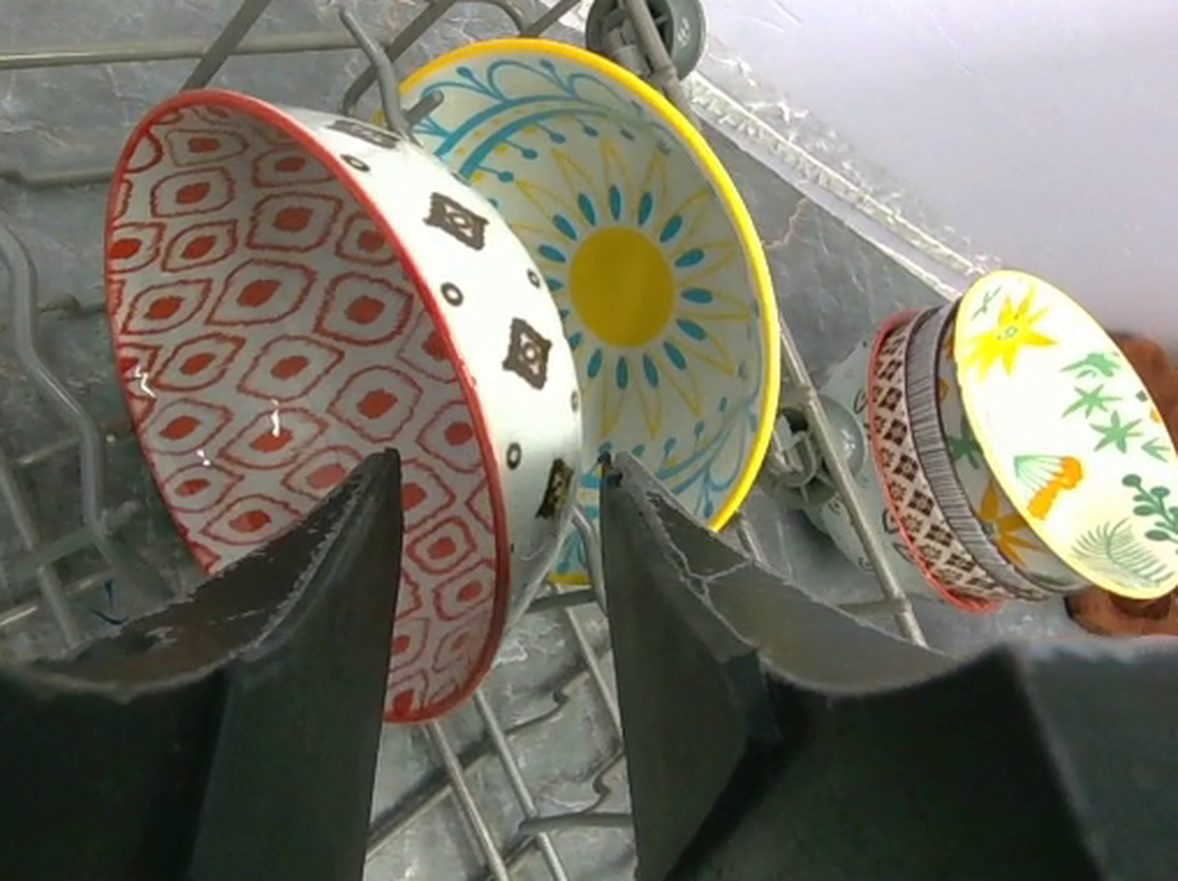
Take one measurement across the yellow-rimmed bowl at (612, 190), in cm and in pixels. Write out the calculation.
Actual size ≈ 10.3 cm
Opposite edges: (522, 40), (732, 511)
Apparent size = sqrt((732 - 522)^2 + (511 - 40)^2) = 516 px
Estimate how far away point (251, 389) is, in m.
0.212
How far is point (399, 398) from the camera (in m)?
0.209
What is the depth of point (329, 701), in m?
0.084
